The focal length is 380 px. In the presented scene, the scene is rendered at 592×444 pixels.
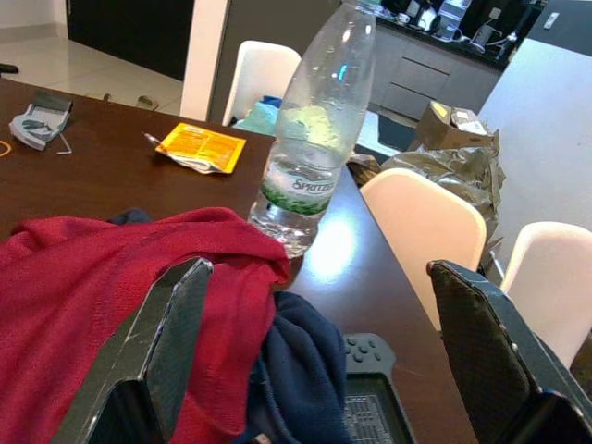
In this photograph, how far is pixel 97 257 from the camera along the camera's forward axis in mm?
199

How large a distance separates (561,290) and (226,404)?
66.8cm

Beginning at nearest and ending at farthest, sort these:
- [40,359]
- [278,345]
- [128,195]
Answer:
[40,359] < [278,345] < [128,195]

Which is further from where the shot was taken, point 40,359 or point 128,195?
point 128,195

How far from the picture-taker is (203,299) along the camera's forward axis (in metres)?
0.105

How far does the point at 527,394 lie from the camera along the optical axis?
0.067 m

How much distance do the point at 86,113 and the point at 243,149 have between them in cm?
24.9

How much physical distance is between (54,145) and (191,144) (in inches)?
7.25

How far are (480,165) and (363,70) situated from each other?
1.512m

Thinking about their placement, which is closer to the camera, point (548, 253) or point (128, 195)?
point (128, 195)

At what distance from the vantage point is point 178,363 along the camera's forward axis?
8.3 cm

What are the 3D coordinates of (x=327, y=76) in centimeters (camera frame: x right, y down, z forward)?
(2.5, -12.7, 33.1)

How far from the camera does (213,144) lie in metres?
0.623

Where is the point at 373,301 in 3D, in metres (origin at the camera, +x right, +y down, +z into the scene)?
(0.085, 0.090, 0.437)

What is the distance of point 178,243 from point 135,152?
368 mm

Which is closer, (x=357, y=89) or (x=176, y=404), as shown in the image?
(x=176, y=404)

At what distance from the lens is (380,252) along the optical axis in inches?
20.70

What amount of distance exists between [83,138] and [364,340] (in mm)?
468

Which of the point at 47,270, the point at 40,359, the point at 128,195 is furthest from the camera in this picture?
the point at 128,195

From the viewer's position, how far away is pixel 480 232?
0.656 meters

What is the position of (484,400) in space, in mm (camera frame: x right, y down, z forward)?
(38, 37, 79)

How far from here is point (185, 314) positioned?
0.295ft

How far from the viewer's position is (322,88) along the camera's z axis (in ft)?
1.104
